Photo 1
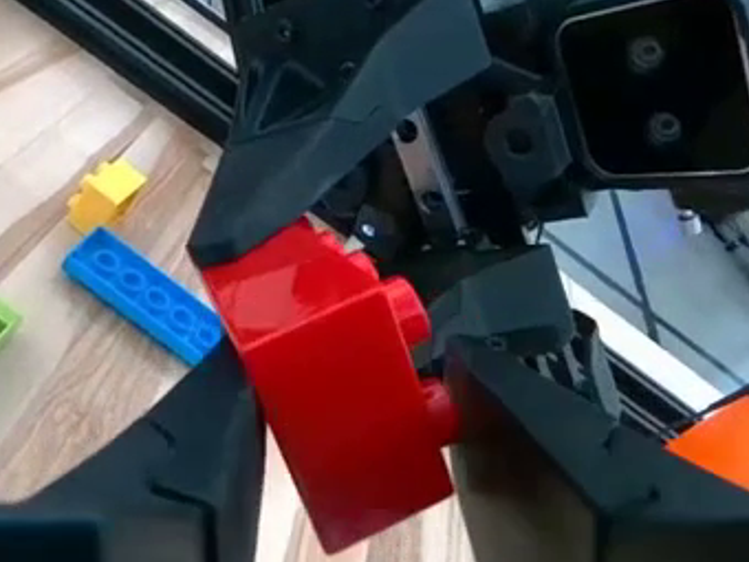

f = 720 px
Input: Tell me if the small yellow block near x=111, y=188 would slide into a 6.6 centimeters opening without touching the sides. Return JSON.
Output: {"estimate": true}
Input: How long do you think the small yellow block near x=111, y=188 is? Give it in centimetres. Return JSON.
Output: {"estimate_cm": 4.6}
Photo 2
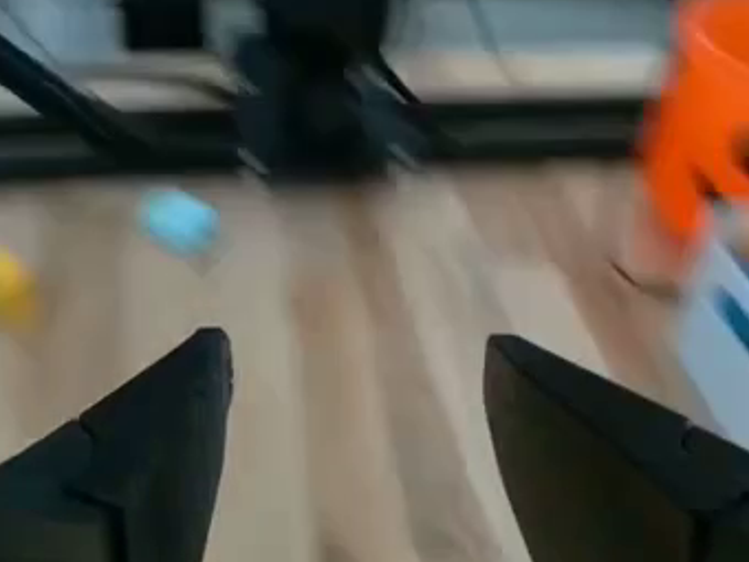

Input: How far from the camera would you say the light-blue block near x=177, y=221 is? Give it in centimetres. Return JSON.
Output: {"estimate_cm": 46.1}
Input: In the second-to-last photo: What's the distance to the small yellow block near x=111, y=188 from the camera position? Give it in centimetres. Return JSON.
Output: {"estimate_cm": 37.1}
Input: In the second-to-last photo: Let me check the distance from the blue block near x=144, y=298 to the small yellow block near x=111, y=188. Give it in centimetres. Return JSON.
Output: {"estimate_cm": 6.0}
